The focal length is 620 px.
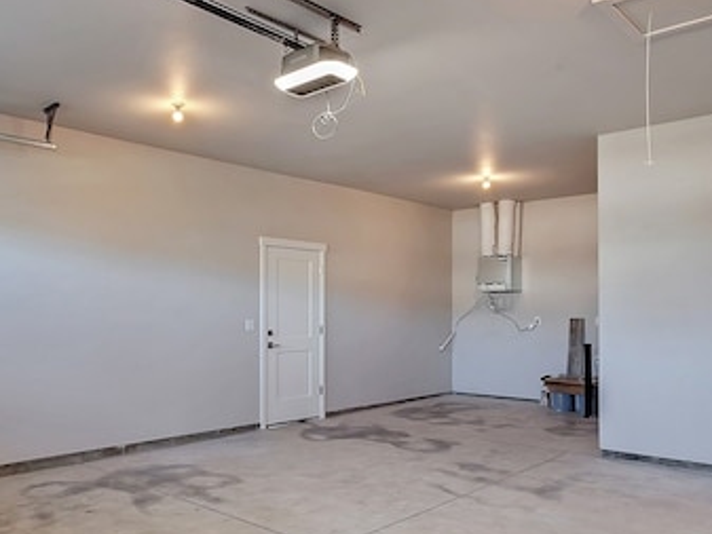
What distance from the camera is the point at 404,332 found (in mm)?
8652

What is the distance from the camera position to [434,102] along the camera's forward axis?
4.72 m

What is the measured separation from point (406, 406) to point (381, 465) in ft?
10.3

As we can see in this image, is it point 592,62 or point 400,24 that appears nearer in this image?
point 400,24

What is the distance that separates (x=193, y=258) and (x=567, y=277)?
5236mm

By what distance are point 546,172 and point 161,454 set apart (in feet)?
16.5

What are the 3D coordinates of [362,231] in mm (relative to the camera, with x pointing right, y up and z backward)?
(51, 447, -8053)

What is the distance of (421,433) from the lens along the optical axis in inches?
257

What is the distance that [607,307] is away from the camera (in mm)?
5723

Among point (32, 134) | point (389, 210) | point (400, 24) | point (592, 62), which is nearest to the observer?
point (400, 24)

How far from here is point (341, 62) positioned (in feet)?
10.4

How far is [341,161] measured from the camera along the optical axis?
647 cm

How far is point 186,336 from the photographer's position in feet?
19.3

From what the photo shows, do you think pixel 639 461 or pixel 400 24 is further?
pixel 639 461

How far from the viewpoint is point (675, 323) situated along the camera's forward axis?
5446 mm

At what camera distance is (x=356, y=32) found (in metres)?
3.47

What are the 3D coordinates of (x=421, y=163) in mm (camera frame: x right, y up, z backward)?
(648, 1060, -6644)

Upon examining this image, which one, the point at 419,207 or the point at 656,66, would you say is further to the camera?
the point at 419,207

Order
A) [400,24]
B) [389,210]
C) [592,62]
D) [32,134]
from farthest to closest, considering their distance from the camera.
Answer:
[389,210] > [32,134] > [592,62] > [400,24]

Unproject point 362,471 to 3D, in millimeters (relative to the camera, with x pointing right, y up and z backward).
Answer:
(38, -1653, -4966)

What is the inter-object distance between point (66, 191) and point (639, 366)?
5067mm

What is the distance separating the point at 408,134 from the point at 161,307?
2724mm

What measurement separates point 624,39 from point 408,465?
342cm
